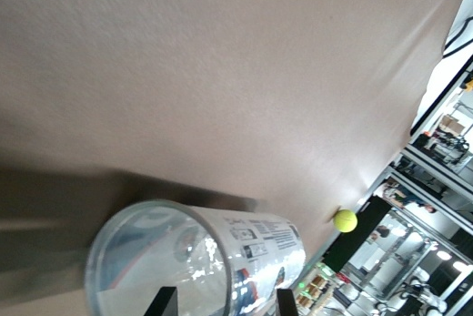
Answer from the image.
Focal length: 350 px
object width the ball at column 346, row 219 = 6 cm
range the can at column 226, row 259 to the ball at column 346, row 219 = 90 cm
